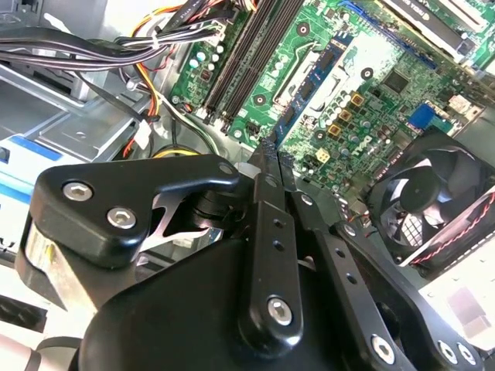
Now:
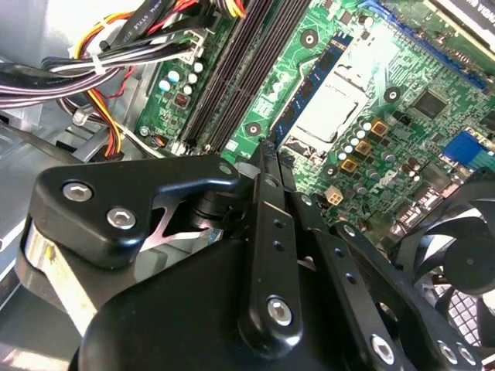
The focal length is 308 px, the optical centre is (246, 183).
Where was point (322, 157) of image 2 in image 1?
[313, 123]
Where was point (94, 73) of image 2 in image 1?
[151, 47]
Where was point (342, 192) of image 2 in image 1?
[329, 153]
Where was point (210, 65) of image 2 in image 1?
[229, 48]
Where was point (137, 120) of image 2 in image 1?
[169, 92]
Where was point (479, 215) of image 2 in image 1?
[430, 163]
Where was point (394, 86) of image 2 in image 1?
[368, 67]
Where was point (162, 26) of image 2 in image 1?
[199, 16]
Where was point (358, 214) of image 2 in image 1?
[343, 173]
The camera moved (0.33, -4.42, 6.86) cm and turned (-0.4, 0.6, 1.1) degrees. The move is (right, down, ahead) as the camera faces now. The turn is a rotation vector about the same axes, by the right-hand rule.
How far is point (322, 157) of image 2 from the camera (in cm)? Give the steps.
Same point in image 1: (313, 123)
Lens distortion: small
Without the rotation = (313, 123) rotated by (0.4, -0.6, -1.1) degrees = (309, 120)
Disparity in y = 120 − 157 = -37 px
Pixels from centre = 120 − 183 = -63 px
Depth = (focal length × move down − pixels from centre × move ahead) / disparity = (308 × (-4.42) − (-63) × 6.86) / (-37) = (-1361.36 − (-432.18)) / (-37) = -929.18 / (-37) = 25.1 cm
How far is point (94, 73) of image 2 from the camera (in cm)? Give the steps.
Same point in image 1: (151, 47)
Lens distortion: small
Without the rotation = (151, 47) rotated by (0.4, -0.6, -1.1) degrees = (145, 46)
Disparity in x = 145 − 94 = 51 px
Pixels from centre = 145 − 246 = -101 px
Depth = (focal length × move right − pixels from centre × move ahead) / disparity = (308 × 0.33 − (-101) × 6.86) / 51 = (101.64 − (-692.86)) / 51 = 794.5 / 51 = 15.6 cm
